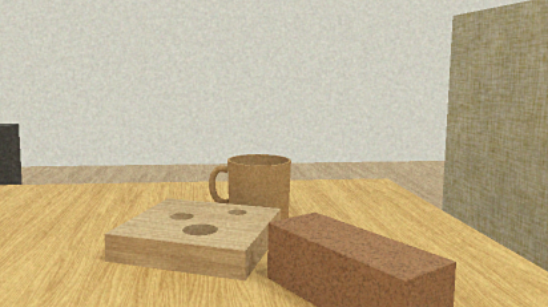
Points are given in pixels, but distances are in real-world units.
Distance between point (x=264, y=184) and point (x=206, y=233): 12.6 centimeters
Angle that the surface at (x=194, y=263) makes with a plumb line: 0°
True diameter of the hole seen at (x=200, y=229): 4.2 centimeters
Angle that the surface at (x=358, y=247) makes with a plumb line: 90°
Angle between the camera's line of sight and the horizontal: 10°
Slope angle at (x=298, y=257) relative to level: 90°
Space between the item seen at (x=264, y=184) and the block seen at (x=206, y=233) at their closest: 1.4 centimeters
